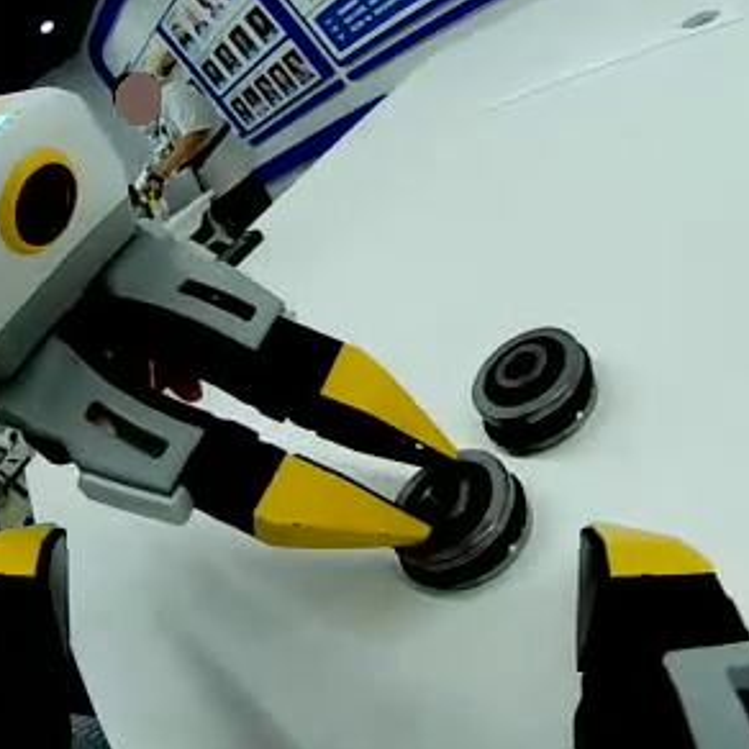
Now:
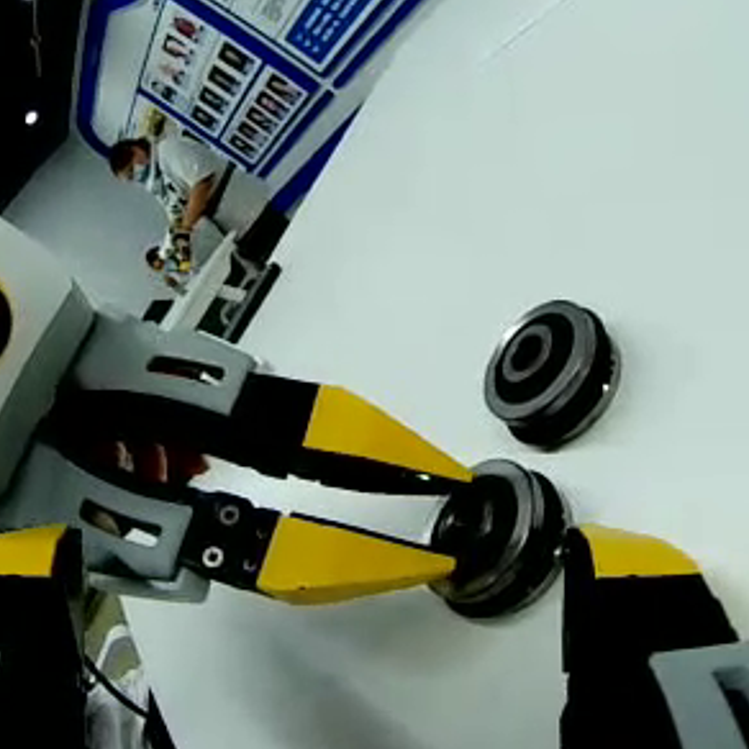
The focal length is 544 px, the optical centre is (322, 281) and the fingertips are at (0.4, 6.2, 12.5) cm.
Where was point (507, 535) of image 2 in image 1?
[478, 518]
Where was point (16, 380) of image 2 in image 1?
[56, 268]
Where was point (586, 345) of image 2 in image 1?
[574, 372]
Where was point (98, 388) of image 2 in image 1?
[127, 296]
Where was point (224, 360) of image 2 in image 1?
[256, 299]
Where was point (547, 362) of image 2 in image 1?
[537, 378]
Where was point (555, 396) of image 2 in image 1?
[537, 408]
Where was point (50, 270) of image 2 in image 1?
[114, 171]
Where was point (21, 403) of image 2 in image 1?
[54, 292]
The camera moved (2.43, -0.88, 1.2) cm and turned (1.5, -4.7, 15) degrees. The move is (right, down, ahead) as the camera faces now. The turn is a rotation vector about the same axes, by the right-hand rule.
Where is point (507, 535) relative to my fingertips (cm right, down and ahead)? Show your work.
Match in image 1: (478, 518)
Lens distortion: large, but it has little effect on this depth
With the camera's turn undone = (478, 518) rotated by (-1.5, 4.7, -15) degrees = (590, 486)
Disparity in x = 590 - 507 = 83 px
Pixels from centre = 590 - 322 = 268 px
Depth = (focal length * move right - pixels from centre * move ahead) / disparity = (544 * 2.43 - 268 * 1.2) / 83 = (1321.92 - 321.6) / 83 = 1000.32 / 83 = 12.1 cm
Right of the camera ~ 4.6 cm
Down from the camera ~ 6.5 cm
From the fingertips = (right, down, depth) - fingertips = (4.6, 6.5, 12.1) - (0.4, 6.2, 12.5) = (4.2, 0.3, -0.4) cm
Between the fingers? maybe
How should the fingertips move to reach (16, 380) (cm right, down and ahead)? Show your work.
Match in image 1: (56, 268)
Lens distortion: too large to triangulate
Estimated depth ~ 13.2 cm
Right of the camera ~ -8.5 cm
Down from the camera ~ 2.8 cm
From the fingertips = (right, down, depth) - fingertips = (-8.5, 2.8, 13.2) - (0.4, 6.2, 12.5) = (-8.9, -3.4, 0.7) cm
Between the fingers? no
